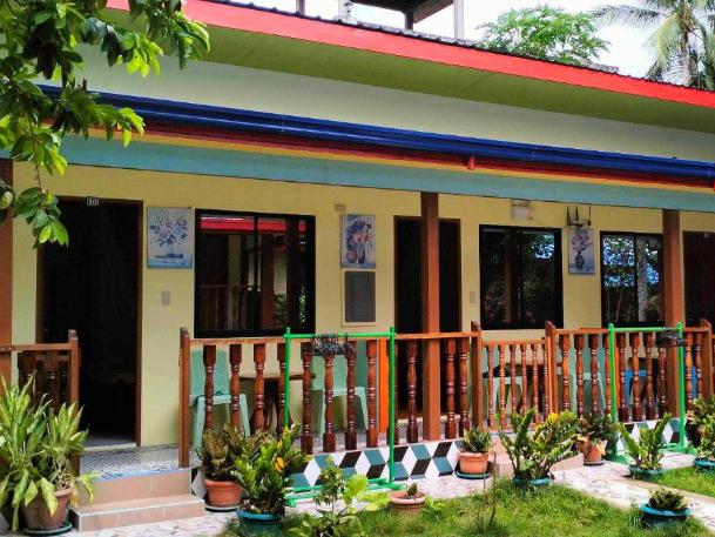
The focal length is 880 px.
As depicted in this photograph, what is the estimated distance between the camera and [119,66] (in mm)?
8729

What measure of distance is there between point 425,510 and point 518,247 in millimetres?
4804

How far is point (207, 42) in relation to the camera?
448 cm

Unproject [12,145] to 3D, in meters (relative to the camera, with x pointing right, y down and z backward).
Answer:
(-1.66, -0.60, -4.46)

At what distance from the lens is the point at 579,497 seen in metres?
6.67

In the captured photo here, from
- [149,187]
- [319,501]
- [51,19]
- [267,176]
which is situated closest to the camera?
[51,19]

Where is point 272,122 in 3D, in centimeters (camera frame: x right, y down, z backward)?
(-62, -109, -665)

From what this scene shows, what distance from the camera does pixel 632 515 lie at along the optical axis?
6.18m

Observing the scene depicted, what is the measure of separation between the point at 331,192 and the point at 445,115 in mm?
1828

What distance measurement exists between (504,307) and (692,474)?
3.28 metres

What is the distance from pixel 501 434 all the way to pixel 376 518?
1405mm

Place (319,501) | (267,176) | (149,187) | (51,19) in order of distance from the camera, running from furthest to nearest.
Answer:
(149,187)
(267,176)
(319,501)
(51,19)

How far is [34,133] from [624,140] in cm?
869

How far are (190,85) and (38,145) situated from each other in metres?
5.00

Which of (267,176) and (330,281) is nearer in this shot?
(267,176)

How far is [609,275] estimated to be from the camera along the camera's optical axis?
435 inches

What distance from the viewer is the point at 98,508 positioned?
244 inches

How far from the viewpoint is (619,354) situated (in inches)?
355

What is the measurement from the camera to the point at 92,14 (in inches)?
164

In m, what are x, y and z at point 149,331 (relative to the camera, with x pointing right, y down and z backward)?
(-1.91, 0.59, -8.38)

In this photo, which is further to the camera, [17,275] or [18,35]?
[17,275]

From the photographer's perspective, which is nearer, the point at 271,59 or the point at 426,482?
the point at 426,482

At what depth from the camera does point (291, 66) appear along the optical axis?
367 inches
